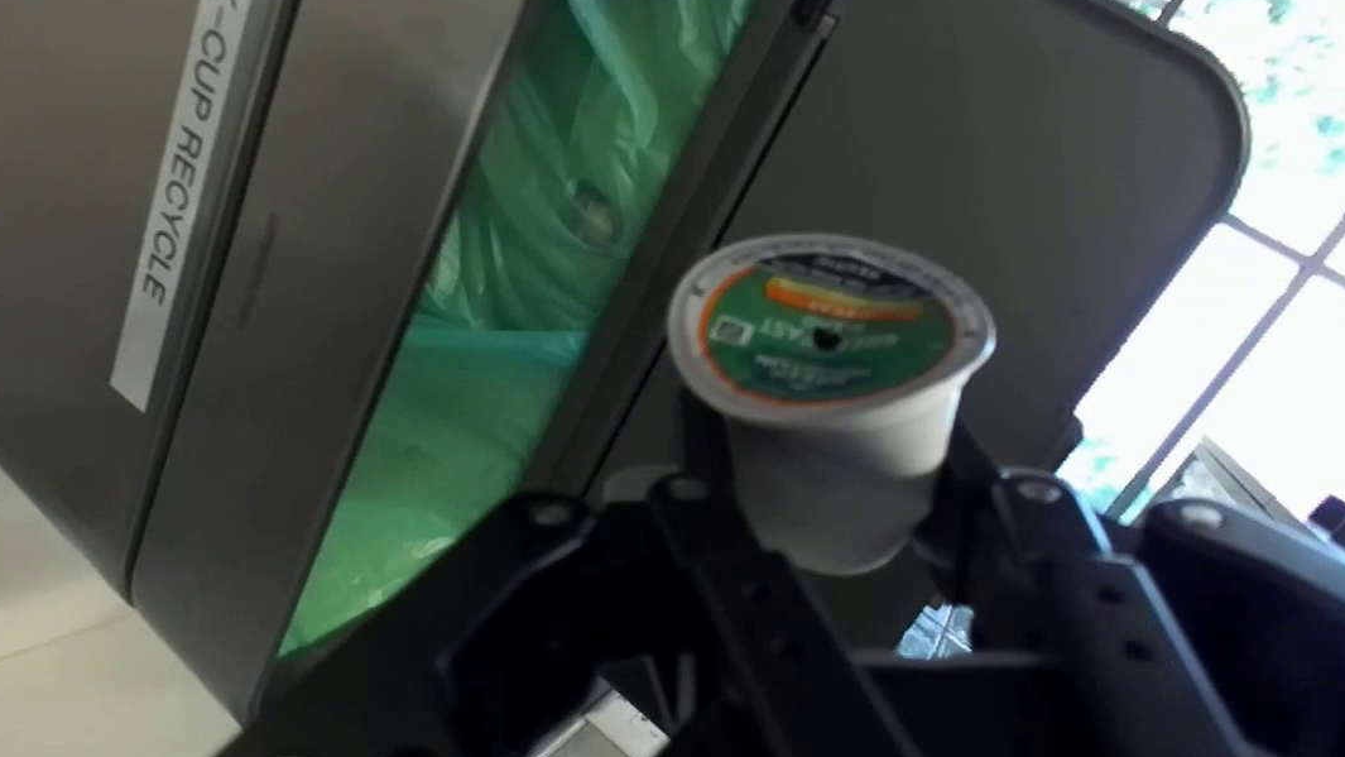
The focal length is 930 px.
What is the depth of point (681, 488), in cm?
12.7
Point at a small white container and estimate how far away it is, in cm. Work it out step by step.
Location: (829, 333)
Endpoints: (668, 334), (946, 446)
Size in the image = sqrt((946 - 668)^2 + (446 - 334)^2) = 300 px
Real size ≈ 4.6 cm
Distance = focal length * real size / size in the image = 930 * 4.6 / 300 = 14.3 cm
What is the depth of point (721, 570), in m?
0.10
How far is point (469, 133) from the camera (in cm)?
14.8
